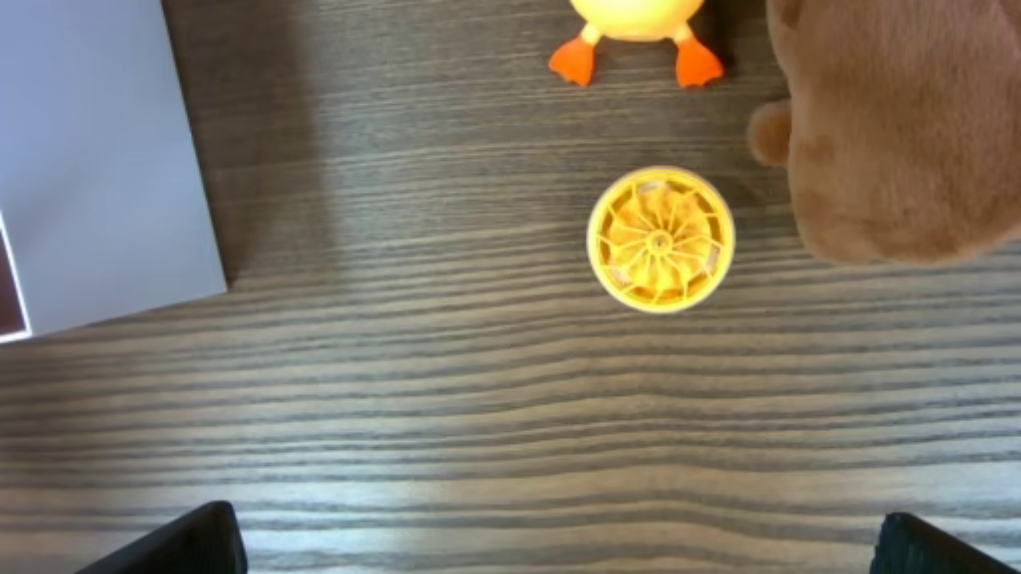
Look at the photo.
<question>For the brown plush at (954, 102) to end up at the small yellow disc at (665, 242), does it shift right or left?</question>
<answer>left</answer>
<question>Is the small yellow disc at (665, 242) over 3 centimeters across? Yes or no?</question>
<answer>Yes</answer>
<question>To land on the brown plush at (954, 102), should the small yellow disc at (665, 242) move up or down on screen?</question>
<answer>up</answer>
